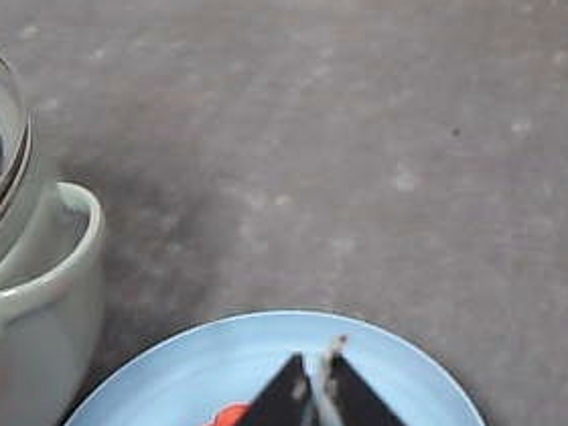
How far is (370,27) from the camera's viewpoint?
68.0 centimetres

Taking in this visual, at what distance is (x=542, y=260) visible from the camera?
48.4cm

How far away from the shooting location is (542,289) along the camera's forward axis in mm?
470

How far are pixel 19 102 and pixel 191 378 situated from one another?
15.3 cm

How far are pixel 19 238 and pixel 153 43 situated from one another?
0.359 m

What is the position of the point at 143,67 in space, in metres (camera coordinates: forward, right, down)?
(0.677, -0.104, -0.107)

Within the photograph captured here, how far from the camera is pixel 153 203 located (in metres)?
0.563

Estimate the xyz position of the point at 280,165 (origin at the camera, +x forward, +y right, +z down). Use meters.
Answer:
(0.573, -0.002, -0.030)

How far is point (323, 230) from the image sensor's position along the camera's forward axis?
0.525 metres

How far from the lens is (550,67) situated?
60.9 centimetres

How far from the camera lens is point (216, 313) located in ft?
1.604

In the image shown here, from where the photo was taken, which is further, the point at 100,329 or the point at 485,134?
the point at 485,134

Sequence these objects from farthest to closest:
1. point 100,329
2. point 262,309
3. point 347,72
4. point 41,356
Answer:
point 347,72, point 262,309, point 100,329, point 41,356

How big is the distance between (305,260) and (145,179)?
13.1 centimetres

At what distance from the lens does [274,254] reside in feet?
1.690

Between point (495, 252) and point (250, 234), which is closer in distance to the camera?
point (495, 252)

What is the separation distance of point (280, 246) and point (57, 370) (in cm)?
16.0

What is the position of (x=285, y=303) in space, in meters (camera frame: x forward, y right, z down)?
(0.488, 0.001, 0.048)

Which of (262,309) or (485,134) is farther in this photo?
(485,134)

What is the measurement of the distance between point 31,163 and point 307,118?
251 millimetres

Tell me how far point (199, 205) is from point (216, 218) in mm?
16

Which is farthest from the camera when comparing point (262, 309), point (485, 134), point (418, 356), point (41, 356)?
point (485, 134)

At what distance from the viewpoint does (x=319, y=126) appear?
23.54 inches
